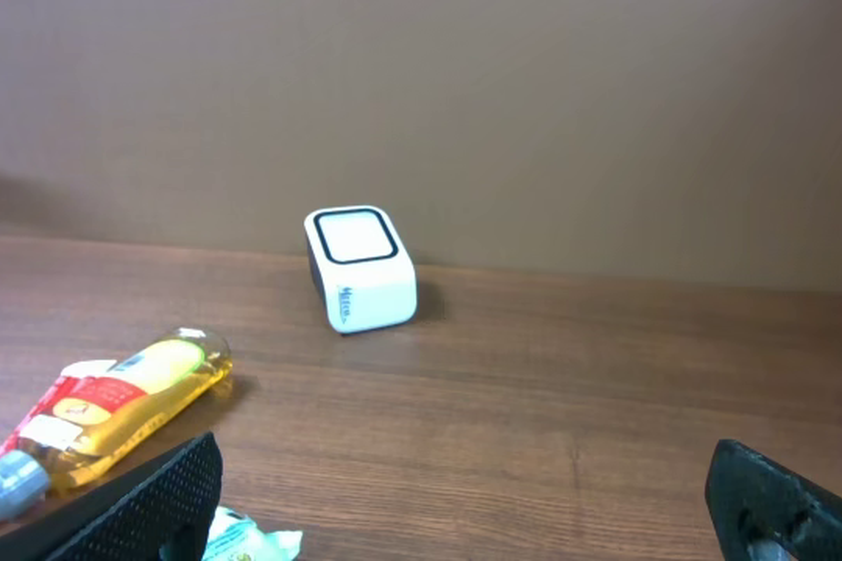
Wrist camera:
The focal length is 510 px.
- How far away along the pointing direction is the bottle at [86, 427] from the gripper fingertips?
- approximately 163 mm
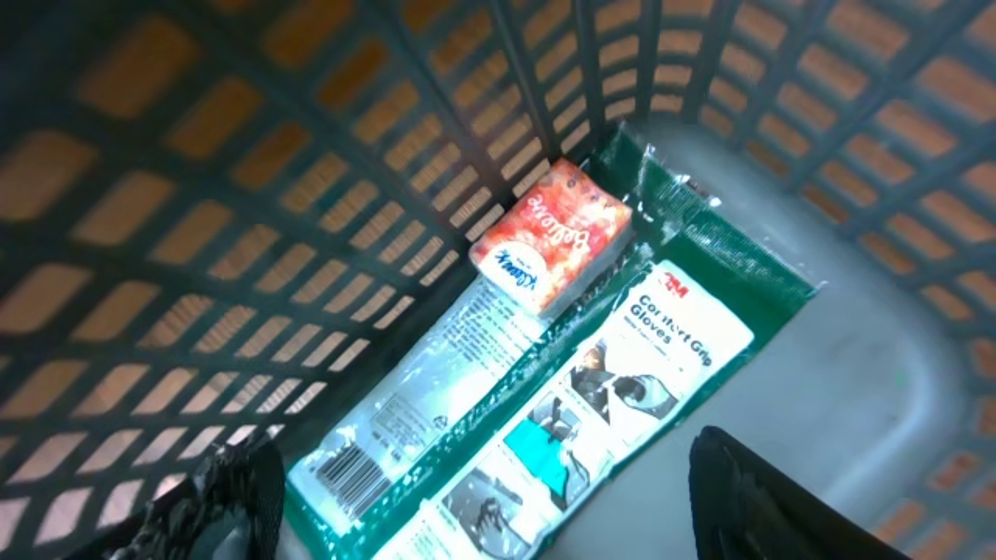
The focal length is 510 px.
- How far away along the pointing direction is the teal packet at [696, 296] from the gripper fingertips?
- approximately 161 mm
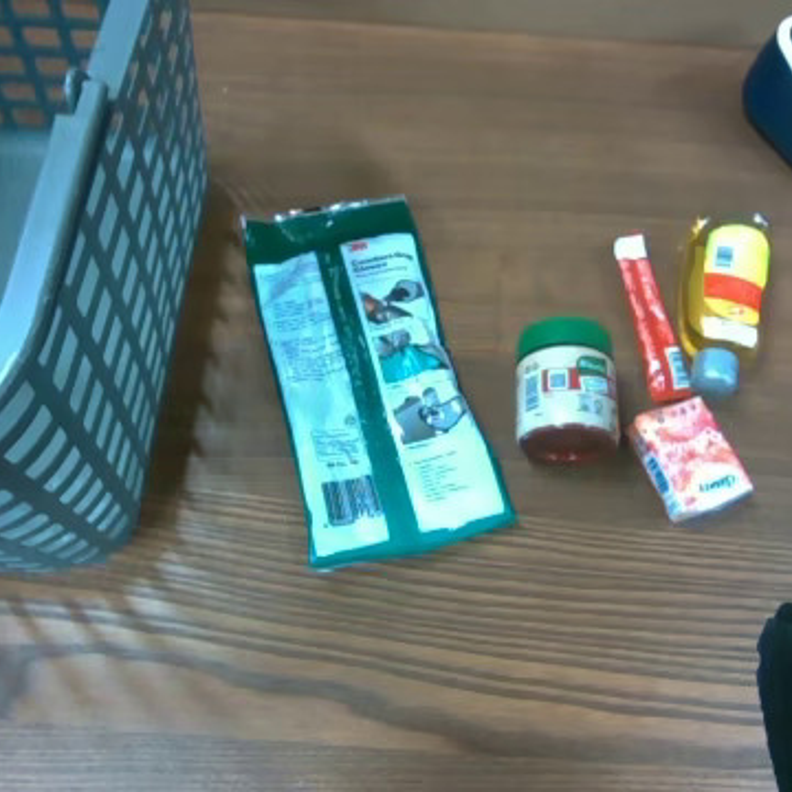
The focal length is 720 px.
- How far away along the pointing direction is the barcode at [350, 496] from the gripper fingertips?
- approximately 326 mm
